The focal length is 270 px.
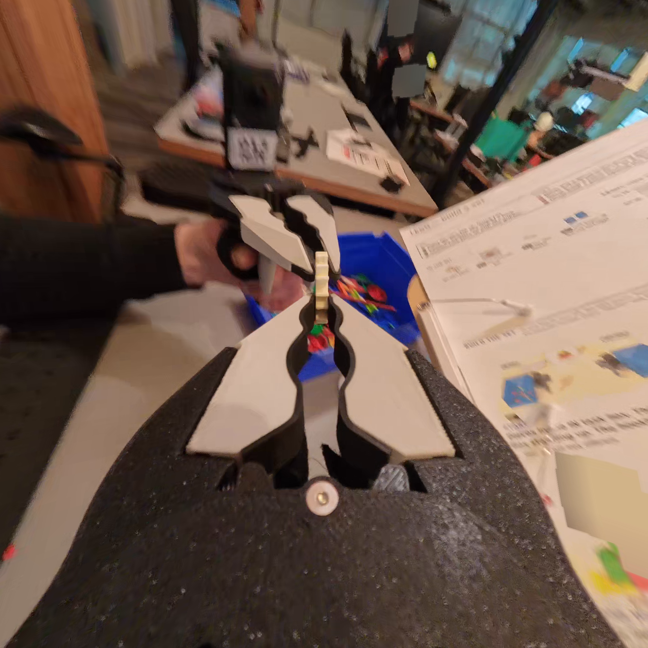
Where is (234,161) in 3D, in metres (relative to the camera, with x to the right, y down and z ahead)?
(-0.078, -0.140, 0.235)

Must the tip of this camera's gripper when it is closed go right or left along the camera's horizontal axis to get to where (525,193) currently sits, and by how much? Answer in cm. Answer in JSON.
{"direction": "right", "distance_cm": 23.9}

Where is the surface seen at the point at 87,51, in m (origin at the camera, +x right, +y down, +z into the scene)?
(-2.412, -2.773, 2.770)

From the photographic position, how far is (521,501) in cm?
5.5

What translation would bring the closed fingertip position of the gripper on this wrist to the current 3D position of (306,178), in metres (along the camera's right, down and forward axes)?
(-0.045, -0.362, 0.551)

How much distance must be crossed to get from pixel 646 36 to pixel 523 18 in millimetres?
1840

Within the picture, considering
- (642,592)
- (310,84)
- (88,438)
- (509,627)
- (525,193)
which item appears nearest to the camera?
(509,627)

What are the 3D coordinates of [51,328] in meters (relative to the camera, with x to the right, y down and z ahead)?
(-0.318, 0.006, 0.317)

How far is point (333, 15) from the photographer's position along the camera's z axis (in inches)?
180.87

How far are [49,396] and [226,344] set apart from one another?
186 mm

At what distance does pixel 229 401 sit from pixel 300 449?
288mm

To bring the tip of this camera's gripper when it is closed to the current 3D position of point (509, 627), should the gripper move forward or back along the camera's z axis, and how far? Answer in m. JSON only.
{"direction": "back", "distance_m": 0.115}

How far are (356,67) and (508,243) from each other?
6005 mm

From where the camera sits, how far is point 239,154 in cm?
23.1

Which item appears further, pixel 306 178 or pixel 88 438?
pixel 306 178

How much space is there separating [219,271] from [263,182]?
0.103 m

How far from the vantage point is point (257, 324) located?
0.432 m

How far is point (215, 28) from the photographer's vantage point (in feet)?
7.857

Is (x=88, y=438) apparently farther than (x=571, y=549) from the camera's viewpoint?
Yes

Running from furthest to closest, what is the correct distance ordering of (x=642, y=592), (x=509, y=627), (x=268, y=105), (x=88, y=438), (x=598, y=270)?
(x=88, y=438)
(x=598, y=270)
(x=268, y=105)
(x=642, y=592)
(x=509, y=627)

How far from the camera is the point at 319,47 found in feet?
15.642

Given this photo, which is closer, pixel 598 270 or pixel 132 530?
pixel 132 530

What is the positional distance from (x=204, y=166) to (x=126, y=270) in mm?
495

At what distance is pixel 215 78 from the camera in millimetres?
923

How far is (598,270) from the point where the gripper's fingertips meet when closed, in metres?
0.259

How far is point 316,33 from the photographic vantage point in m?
4.687

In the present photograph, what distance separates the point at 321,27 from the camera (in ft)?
15.288
